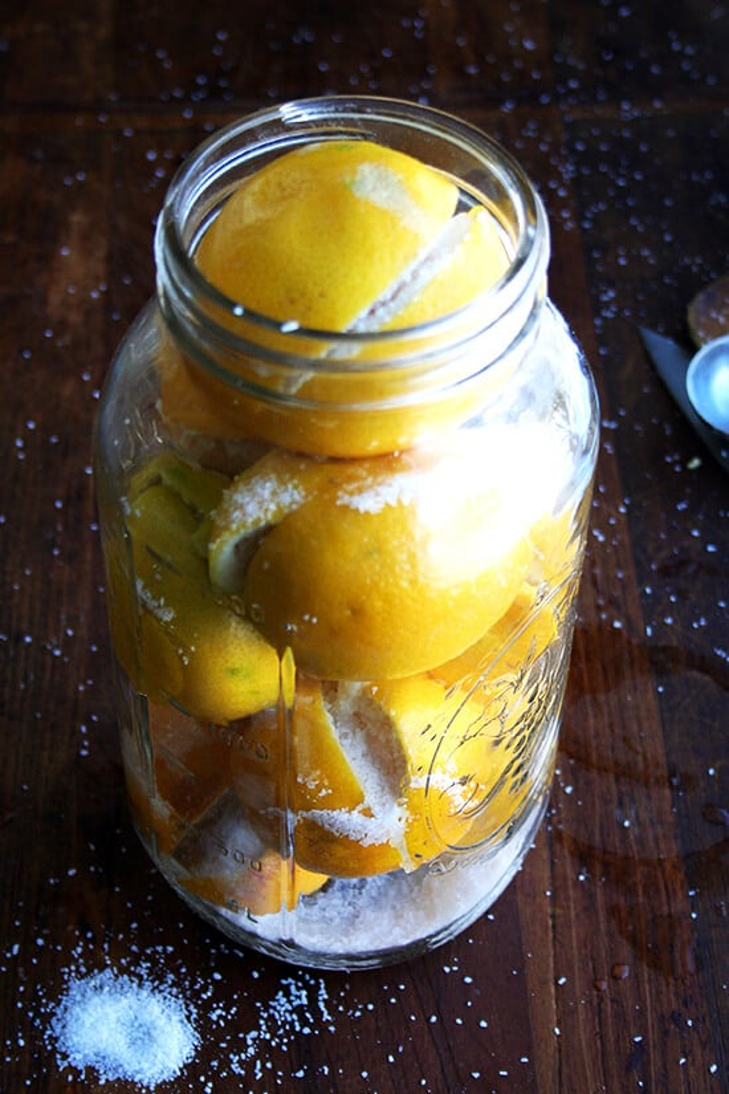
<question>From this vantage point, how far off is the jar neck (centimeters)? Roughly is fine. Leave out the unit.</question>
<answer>44</answer>
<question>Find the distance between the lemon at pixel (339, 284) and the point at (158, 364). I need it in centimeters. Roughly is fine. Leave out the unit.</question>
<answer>7</answer>
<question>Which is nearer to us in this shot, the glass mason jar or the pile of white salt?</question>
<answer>glass mason jar</answer>
